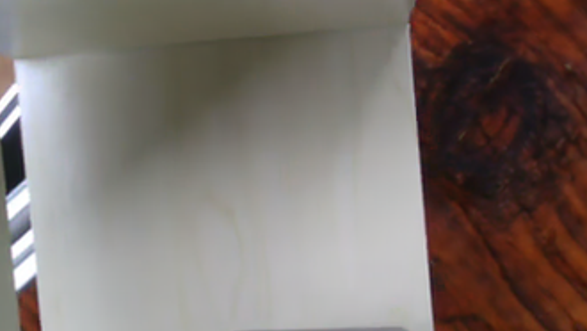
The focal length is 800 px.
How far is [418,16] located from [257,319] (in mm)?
327

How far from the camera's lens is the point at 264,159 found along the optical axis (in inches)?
13.39

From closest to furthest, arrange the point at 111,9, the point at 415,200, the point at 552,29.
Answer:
the point at 111,9, the point at 415,200, the point at 552,29

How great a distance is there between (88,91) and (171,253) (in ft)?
0.25

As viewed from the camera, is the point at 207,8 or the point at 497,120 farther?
the point at 497,120

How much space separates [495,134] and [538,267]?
10.5 cm

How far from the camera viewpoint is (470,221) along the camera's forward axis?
1.943 ft

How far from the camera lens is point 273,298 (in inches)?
13.37

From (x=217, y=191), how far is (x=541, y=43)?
1.118ft

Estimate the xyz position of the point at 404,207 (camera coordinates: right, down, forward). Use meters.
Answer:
(0.047, 0.018, 0.335)

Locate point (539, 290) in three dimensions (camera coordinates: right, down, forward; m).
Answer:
(0.184, 0.094, 0.588)

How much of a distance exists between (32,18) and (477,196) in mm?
398

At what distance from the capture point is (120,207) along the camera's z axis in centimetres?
34.5

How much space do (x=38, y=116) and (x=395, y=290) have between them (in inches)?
6.61

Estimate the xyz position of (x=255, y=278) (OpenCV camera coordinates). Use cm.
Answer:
(-1.6, 4.8, 34.0)

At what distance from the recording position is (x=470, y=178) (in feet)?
1.94

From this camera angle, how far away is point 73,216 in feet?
1.14

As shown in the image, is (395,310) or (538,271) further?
(538,271)

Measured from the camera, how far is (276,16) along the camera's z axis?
0.983 ft

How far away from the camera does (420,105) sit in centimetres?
59.5

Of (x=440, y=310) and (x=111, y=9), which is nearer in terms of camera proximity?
(x=111, y=9)

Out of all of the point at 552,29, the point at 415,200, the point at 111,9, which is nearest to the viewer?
the point at 111,9

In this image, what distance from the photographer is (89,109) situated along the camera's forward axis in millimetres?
346
